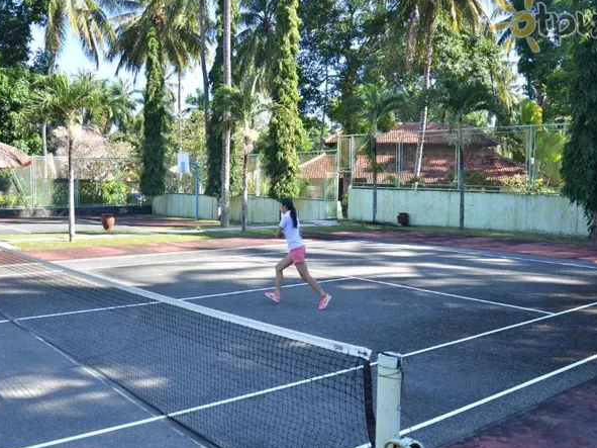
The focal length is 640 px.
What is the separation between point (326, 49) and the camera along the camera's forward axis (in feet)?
163

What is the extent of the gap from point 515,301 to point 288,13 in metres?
21.0

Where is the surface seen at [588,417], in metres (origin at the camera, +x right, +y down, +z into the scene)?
(2.85, 1.90, 6.41)

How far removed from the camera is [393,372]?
357 cm

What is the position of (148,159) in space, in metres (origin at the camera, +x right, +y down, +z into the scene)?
(-8.99, -3.89, 37.98)

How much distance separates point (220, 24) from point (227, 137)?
41.1 ft

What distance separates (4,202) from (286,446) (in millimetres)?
34528

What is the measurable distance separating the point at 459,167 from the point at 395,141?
177 inches

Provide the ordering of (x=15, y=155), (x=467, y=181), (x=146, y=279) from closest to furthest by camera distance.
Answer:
(x=146, y=279)
(x=15, y=155)
(x=467, y=181)

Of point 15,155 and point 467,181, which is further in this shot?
point 467,181

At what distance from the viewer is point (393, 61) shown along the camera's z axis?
1720 inches

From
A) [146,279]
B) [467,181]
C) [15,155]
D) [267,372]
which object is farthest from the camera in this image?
[467,181]

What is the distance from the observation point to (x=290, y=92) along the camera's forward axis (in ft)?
98.3

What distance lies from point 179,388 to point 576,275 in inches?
463

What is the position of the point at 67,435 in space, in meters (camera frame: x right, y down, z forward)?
(-2.09, 1.91, 5.63)

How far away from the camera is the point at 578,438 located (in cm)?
589

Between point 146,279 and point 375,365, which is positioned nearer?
point 375,365

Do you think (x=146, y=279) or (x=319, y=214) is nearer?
(x=146, y=279)

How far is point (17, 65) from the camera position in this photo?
40783mm

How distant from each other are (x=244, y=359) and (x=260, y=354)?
321 mm

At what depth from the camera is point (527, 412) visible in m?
6.50

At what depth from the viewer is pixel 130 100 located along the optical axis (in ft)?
225

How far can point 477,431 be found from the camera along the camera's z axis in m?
5.98
